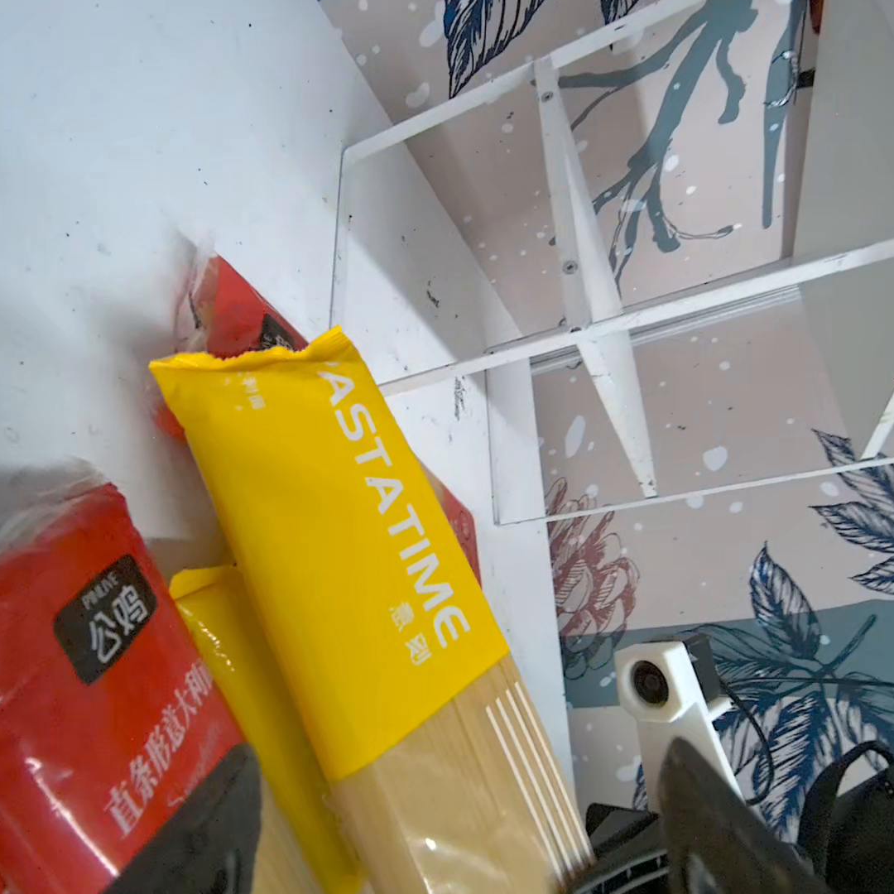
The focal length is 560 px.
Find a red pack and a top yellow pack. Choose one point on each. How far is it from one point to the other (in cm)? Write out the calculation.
Red pack: pixel (39, 669), depth ≈ 13.4 cm
Top yellow pack: pixel (375, 613), depth ≈ 20.3 cm
Offset across the image ≈ 7.1 cm
Depth offset = 20.3 − 13.4 = 6.9 cm
Straight-line distance = √(offset across the image² + depth offset²) = √(7.1² + 6.9²) = 9.9 cm
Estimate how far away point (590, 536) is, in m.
0.82
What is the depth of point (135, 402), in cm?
22.2
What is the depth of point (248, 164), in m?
0.32
